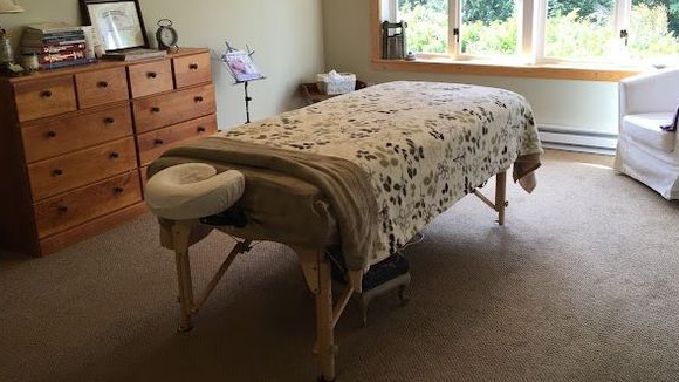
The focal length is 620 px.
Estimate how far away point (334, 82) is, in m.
5.156
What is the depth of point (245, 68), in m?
4.492
